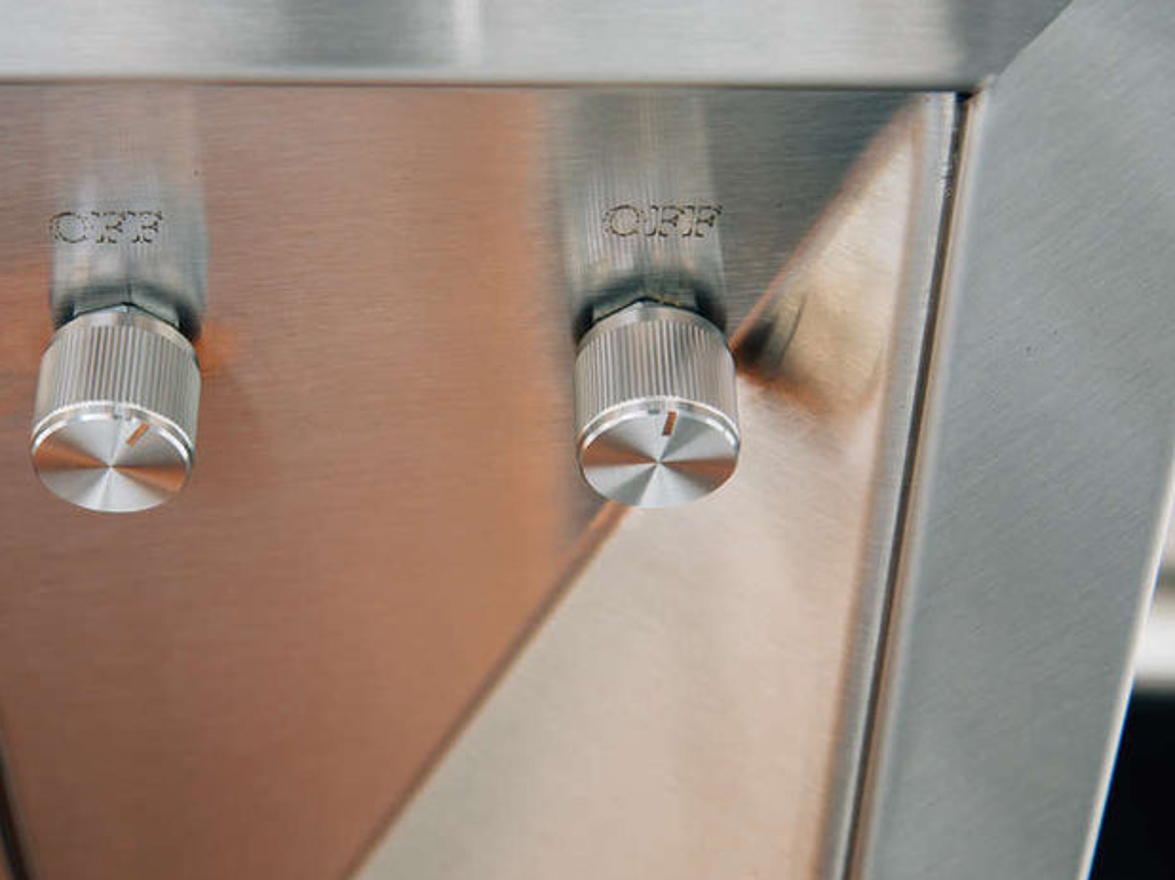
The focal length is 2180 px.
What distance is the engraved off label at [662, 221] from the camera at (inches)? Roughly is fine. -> about 11 inches
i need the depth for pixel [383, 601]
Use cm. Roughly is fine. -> about 33 centimetres
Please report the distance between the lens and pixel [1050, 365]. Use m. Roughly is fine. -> about 0.29 metres
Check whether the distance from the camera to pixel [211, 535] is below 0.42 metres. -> yes
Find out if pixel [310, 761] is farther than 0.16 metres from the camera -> yes
